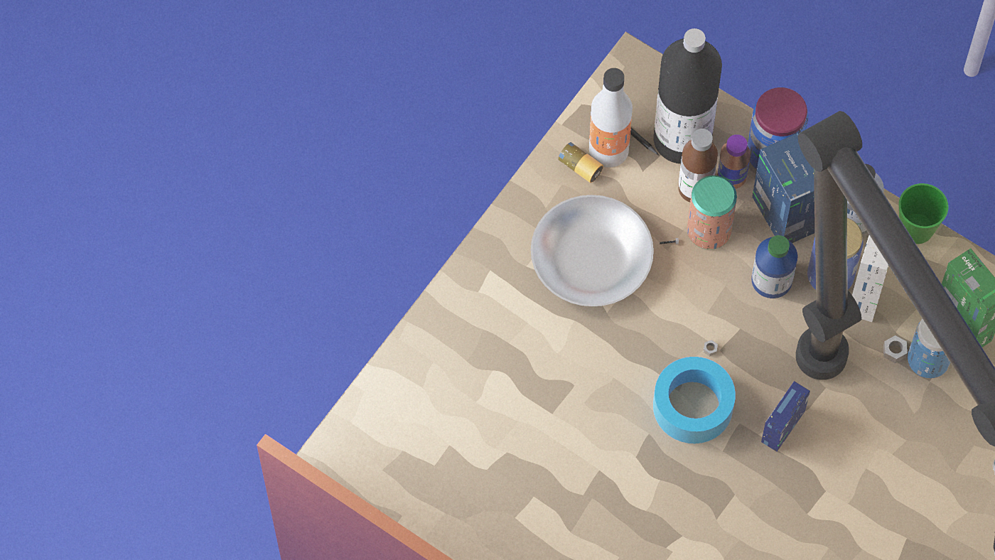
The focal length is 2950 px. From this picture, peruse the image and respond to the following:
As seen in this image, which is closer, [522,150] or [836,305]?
[836,305]

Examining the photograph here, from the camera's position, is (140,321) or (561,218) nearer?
(561,218)

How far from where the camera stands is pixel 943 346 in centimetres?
377.1

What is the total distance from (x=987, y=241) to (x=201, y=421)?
4.784ft

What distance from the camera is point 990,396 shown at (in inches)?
147.59

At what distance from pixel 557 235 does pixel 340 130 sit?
1.172 meters

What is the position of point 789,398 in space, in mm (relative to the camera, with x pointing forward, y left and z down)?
(4188, -415, 168)

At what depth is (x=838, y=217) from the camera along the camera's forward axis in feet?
12.873

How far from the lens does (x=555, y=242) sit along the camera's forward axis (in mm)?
4367

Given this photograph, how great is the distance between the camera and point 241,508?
5154 mm

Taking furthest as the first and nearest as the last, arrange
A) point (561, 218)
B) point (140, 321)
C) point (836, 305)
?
point (140, 321) → point (561, 218) → point (836, 305)

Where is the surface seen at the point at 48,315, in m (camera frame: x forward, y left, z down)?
(5.307, 0.808, 0.063)

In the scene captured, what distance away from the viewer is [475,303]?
170.72 inches

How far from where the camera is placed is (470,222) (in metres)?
5.381

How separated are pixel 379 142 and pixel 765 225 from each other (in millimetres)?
1240

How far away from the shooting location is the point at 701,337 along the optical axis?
4.313m

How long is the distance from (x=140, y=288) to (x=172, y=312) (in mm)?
76
